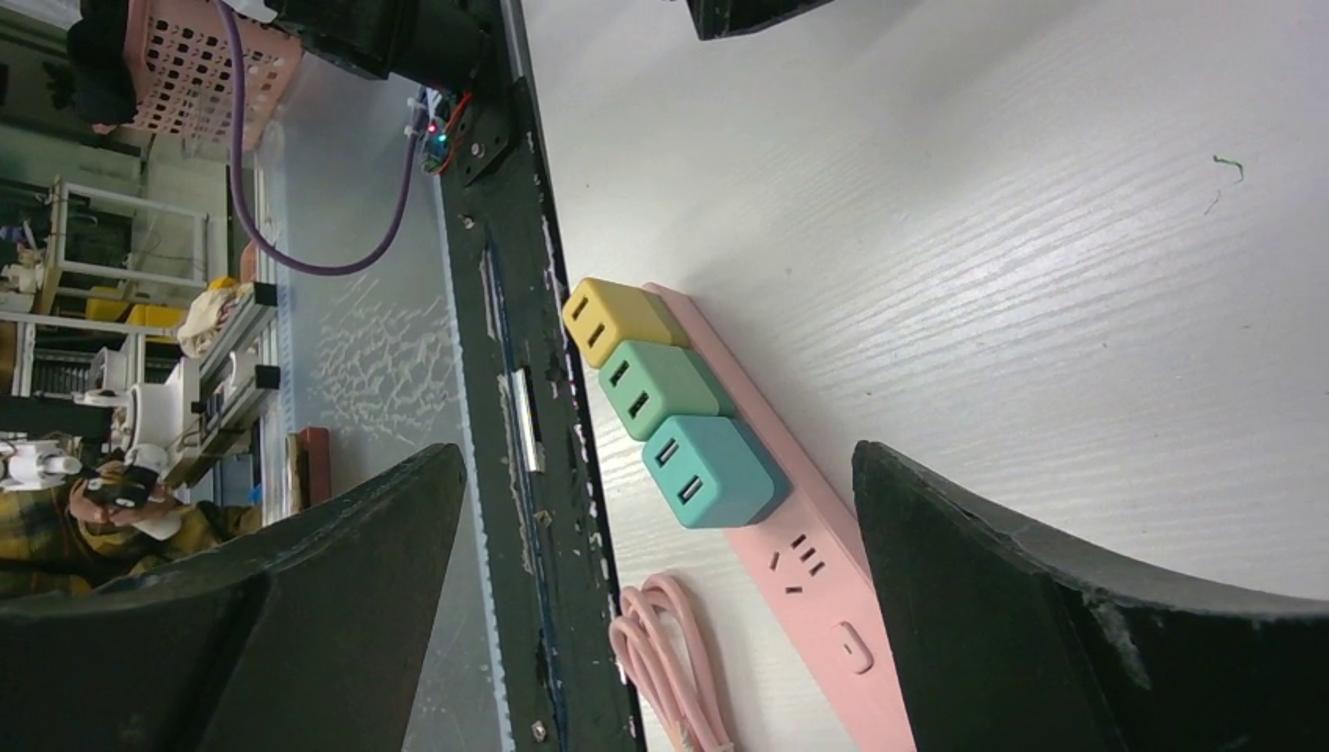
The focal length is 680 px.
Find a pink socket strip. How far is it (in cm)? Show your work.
Location: (800, 552)
Edges: (733, 545), (829, 486)
Apparent size = √((829 - 733)² + (545 - 486)²) = 113 px
Physical size ≈ 4.7 cm
Depth = focal length · physical size / apparent size = 680 · 4.7 / 113 = 28.3 cm
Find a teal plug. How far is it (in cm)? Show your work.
Location: (721, 481)
Edges: (677, 416), (749, 524)
Apparent size = √((749 - 677)² + (524 - 416)²) = 130 px
Physical size ≈ 5.0 cm
Depth = focal length · physical size / apparent size = 680 · 5.0 / 130 = 26.2 cm
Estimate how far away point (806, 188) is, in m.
0.311
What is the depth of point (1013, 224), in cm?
24.8
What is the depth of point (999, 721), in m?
0.084
